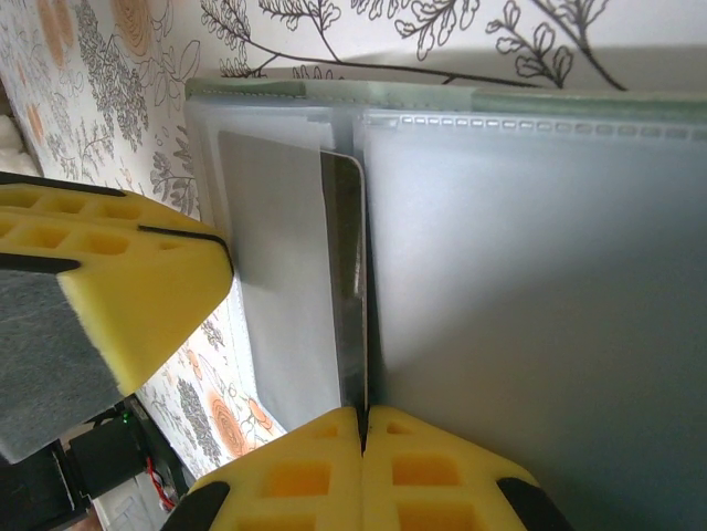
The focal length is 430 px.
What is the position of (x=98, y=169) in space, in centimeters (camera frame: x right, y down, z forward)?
(-16.0, -5.9, 26.5)

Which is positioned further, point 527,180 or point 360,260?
point 360,260

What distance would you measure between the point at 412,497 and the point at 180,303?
74 mm

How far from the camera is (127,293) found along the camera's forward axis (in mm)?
94

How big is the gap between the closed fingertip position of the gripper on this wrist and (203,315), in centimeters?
5.3

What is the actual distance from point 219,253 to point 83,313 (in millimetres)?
36

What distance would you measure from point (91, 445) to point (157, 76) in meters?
0.39

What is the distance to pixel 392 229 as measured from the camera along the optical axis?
81 mm

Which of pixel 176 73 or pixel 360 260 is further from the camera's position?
pixel 176 73

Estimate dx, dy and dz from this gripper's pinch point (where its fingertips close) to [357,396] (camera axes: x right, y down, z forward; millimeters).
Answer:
(-1, -5, 8)

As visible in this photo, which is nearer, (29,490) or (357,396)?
(357,396)

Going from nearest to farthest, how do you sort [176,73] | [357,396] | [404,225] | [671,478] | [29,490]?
[671,478]
[404,225]
[357,396]
[176,73]
[29,490]

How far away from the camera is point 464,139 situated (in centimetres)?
6.4

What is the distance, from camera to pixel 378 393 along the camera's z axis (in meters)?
0.10

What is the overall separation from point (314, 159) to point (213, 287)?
0.05 m

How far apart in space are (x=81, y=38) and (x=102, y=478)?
1.242 ft

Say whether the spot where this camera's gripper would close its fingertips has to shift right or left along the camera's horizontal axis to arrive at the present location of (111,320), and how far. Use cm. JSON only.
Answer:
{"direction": "left", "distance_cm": 5.4}

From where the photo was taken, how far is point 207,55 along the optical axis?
0.12 m

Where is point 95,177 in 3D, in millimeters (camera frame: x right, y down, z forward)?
(-170, -57, 277)

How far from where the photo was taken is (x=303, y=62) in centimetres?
9.1

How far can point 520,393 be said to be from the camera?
2.75 inches

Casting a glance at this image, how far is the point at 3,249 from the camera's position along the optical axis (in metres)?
0.09

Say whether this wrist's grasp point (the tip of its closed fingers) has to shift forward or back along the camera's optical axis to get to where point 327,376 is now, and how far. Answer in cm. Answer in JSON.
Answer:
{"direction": "forward", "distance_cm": 1.8}

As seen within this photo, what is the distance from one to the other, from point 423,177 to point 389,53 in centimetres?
2.2

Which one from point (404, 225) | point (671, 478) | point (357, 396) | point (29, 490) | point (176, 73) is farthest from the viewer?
point (29, 490)

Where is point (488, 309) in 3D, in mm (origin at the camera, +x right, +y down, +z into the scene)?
(21, 7, 70)

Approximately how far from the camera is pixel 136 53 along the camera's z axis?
16.0 centimetres
